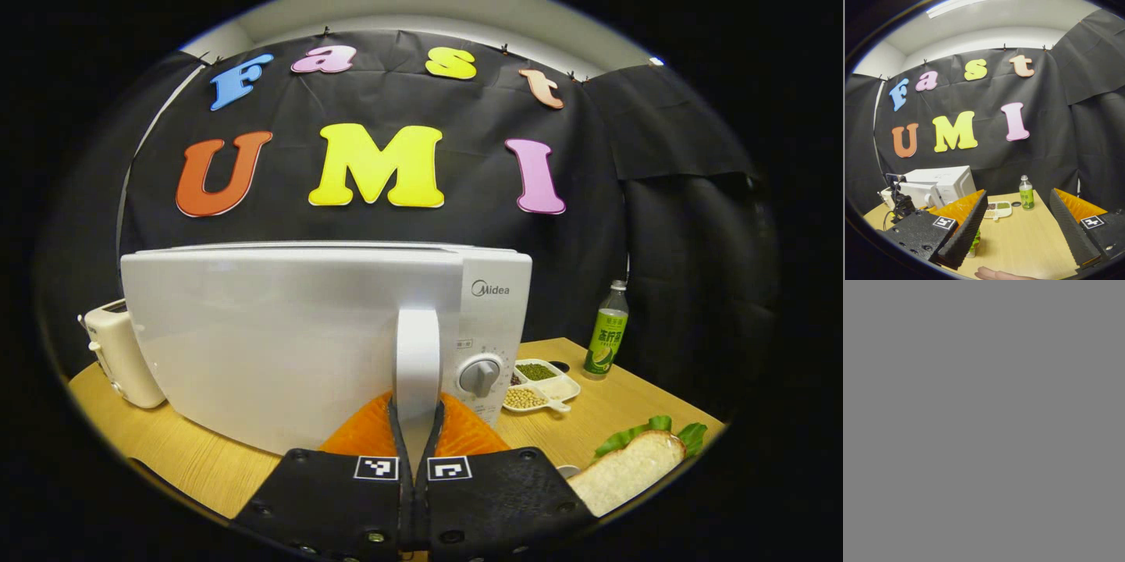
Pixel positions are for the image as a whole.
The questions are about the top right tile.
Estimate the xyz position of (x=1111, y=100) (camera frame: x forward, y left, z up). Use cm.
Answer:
(31.8, -57.2, 22.5)

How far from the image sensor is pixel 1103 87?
1.152ft

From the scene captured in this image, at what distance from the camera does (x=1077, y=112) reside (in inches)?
24.53

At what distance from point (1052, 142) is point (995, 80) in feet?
2.23

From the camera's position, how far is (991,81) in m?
0.87

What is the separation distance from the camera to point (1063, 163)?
729 millimetres

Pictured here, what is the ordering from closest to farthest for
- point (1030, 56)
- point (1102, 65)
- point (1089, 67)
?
point (1102, 65)
point (1089, 67)
point (1030, 56)

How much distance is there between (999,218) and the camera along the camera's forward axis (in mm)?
462

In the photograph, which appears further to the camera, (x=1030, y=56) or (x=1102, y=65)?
(x=1030, y=56)

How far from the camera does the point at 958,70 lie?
0.91 meters

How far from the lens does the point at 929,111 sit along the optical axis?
0.93 metres

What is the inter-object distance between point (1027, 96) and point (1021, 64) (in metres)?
0.34

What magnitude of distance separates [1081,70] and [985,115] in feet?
2.45

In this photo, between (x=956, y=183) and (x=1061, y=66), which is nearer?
(x=956, y=183)

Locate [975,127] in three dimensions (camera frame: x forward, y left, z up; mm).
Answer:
(882, 67, 101)

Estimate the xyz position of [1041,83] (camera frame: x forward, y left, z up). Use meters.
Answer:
(0.766, -0.397, 0.489)

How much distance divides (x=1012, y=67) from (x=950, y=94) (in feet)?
1.79

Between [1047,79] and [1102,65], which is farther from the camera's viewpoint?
[1047,79]

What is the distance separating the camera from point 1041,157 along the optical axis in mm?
784

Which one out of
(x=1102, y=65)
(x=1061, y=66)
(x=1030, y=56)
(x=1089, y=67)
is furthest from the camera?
(x=1030, y=56)

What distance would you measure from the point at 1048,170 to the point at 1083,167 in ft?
0.86

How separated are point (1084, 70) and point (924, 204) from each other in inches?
46.89

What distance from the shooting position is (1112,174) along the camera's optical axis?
0.36 meters
